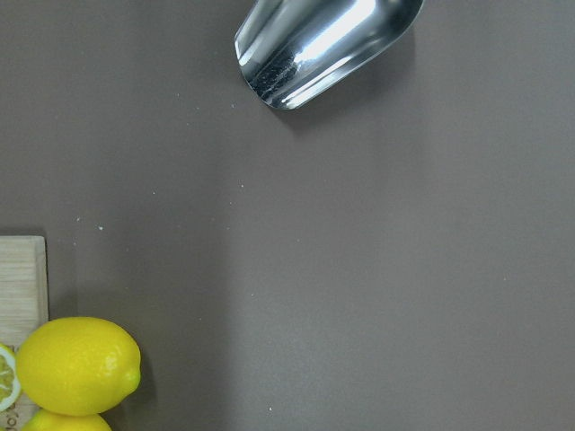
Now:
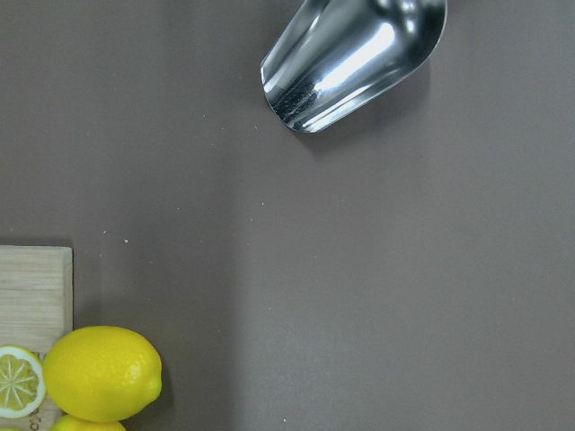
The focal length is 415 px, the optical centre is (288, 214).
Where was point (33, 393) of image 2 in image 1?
[9, 388]
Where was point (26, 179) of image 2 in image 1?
out of view
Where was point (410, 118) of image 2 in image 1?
[394, 92]
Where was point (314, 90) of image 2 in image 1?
[294, 63]
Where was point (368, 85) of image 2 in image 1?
[349, 57]
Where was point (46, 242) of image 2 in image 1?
[17, 232]
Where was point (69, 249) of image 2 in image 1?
[41, 237]
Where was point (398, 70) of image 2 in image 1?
[380, 40]
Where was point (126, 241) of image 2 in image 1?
[100, 228]
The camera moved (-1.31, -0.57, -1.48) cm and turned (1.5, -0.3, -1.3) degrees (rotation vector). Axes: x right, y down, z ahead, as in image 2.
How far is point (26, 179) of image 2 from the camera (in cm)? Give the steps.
In image 1: out of view, so can't triangulate
Depth by eye ≈ 35.4 cm
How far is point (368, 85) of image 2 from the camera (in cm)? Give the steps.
In image 1: (349, 57)
Lens distortion: small
With the camera's turn undone = (349, 57) rotated by (-1.5, 0.3, 1.3) degrees = (354, 71)
Disparity in x = 354 − 368 = -14 px
Pixels from centre = 354 − 288 = 66 px
Depth = (focal length × move right − pixels from centre × move ahead) / disparity = (415 × (-1.31) − 66 × (-1.48)) / (-14) = (-543.65 − (-97.68)) / (-14) = -445.97 / (-14) = 31.9 cm
